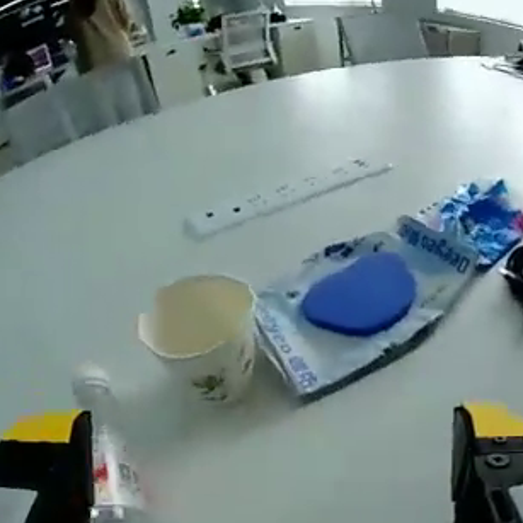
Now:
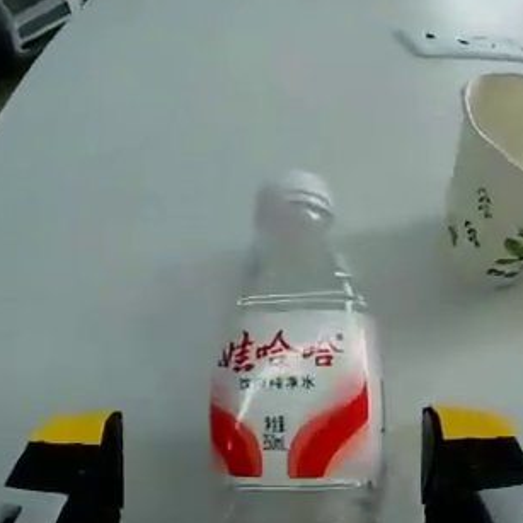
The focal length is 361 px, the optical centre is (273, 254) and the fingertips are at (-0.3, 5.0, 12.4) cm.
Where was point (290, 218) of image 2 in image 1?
[88, 393]
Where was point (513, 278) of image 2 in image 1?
[227, 398]
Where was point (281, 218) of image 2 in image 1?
[84, 394]
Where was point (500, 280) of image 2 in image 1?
[218, 401]
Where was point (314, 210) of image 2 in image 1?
[98, 387]
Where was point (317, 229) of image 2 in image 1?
[101, 397]
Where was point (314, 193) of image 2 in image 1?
[98, 378]
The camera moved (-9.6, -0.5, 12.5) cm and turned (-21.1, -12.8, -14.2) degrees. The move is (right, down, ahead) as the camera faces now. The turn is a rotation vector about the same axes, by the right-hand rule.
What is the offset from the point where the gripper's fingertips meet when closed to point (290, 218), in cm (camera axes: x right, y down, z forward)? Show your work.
Match in image 1: (88, 393)
Lens distortion: too large to triangulate
Depth ~ 13.0 cm
Right of the camera = (x - centre x) * depth / focal length = (290 - 273) * 13.0 / 361 = 0.6 cm
Down from the camera = (y - centre y) * depth / focal length = (218 - 254) * 13.0 / 361 = -1.3 cm
Offset = (right, down, depth) - fingertips = (0.6, -1.3, 13.0) - (-0.3, 5.0, 12.4) = (0.9, -6.3, 0.6) cm
Between the fingers? no
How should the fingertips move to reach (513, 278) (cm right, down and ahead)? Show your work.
Match in image 1: (227, 398)
Lens distortion: too large to triangulate
Depth ~ 13.8 cm
Right of the camera ~ 11.0 cm
Down from the camera ~ 1.1 cm
Offset = (right, down, depth) - fingertips = (11.0, 1.1, 13.8) - (-0.3, 5.0, 12.4) = (11.3, -3.9, 1.4) cm
Between the fingers? no
